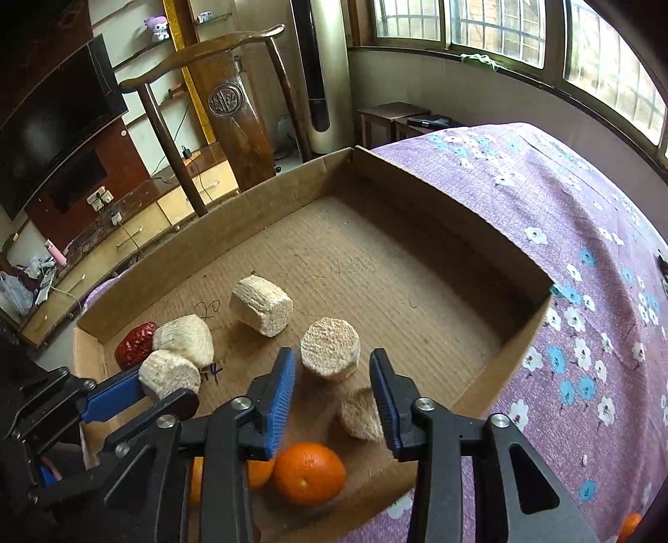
The camera's distance to pixel <468, 326> comes out to 14.6 centimetres.
Pixel <321, 199> and pixel <406, 303> sit about 12.3 centimetres from each other.
Judging by eye, pixel <485, 472> is 4.6 centimetres from the camera.
Relative to the camera, pixel <204, 120> sits at a depth of 134.4 centimetres.
Depth-wise, of pixel <423, 430> and pixel <321, 199>, the nearer is pixel <423, 430>.
